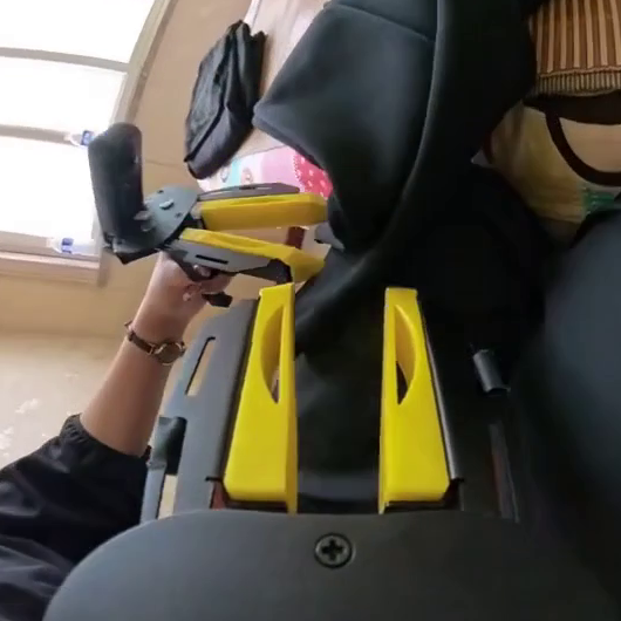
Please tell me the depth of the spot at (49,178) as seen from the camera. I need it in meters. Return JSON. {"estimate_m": 1.05}
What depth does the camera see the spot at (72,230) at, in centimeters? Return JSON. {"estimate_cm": 115}
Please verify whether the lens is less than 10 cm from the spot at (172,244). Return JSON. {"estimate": false}
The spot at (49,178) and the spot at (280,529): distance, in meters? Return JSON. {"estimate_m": 1.58}
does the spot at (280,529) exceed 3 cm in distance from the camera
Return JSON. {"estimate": true}
